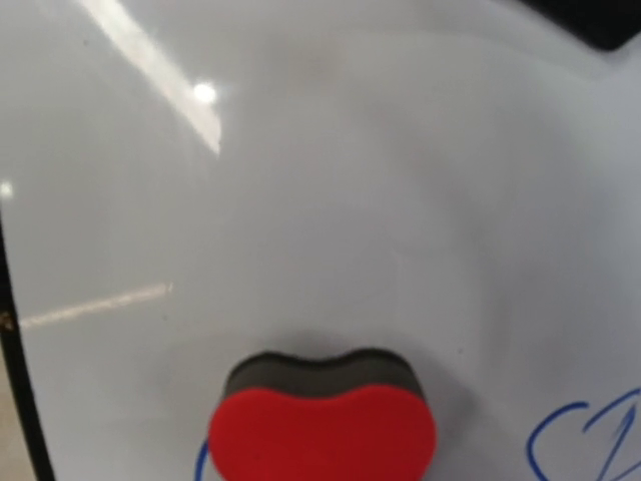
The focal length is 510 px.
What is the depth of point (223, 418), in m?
0.082
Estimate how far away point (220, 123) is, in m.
0.098
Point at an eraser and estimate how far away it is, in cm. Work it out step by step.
Pixel: (323, 433)
Edge pixels: (213, 414), (432, 414)
Apparent size = 432 - 213 = 219 px
Physical size ~ 3.7 cm
Depth = focal length * physical size / apparent size = 510 * 3.7 / 219 = 8.6 cm
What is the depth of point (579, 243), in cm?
10.5
